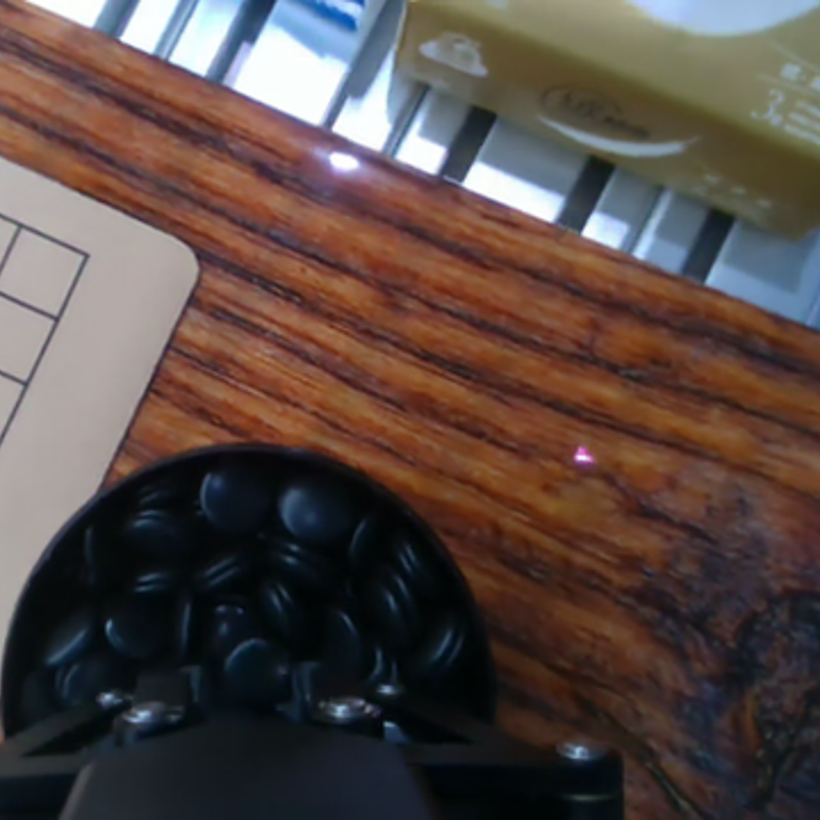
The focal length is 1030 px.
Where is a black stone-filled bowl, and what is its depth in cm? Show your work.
Pixel: (247, 566)
Edge pixels: (22, 593), (464, 578)
Size in pixels = √((464 − 22)² + (593 − 578)²) = 442 px
Physical size ≈ 11.6 cm
Distance from the camera = focal length × physical size ÷ size in pixels = 1030 × 11.6 ÷ 442 = 27.0 cm
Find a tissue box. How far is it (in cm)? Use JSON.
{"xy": [743, 99], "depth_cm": 26.4}
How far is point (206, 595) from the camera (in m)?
0.279
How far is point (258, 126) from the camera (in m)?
0.326
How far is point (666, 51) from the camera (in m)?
0.265
